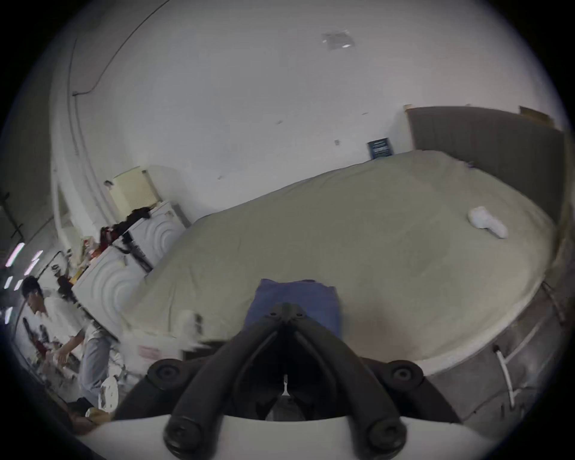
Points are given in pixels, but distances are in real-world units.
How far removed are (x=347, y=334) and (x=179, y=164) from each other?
172.1cm

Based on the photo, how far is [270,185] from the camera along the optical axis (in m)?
1.33

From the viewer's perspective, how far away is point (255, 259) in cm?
57.4

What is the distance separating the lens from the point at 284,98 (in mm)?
963

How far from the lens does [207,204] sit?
1499 mm

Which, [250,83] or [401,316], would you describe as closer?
[401,316]

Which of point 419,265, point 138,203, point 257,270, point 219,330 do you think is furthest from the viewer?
point 138,203

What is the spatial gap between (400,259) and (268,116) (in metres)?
1.21

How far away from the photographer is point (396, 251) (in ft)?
1.19

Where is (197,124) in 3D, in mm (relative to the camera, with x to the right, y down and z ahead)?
(-746, -875, 1099)

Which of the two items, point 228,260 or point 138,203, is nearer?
point 228,260

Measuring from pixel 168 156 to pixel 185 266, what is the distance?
47.28 inches

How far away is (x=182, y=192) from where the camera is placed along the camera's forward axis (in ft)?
4.79

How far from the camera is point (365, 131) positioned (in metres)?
1.01

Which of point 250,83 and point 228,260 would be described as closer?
point 228,260

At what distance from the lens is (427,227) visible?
36.9cm

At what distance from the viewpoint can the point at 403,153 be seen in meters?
0.93

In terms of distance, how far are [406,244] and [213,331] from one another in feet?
1.81

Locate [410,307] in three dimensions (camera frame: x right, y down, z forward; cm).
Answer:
(23.0, 14.5, 24.3)

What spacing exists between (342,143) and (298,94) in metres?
0.47

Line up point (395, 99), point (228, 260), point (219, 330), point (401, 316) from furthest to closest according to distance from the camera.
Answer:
point (395, 99), point (228, 260), point (219, 330), point (401, 316)

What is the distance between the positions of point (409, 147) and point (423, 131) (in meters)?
0.29

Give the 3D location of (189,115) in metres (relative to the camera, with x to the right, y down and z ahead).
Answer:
(-0.822, -0.963, 1.055)
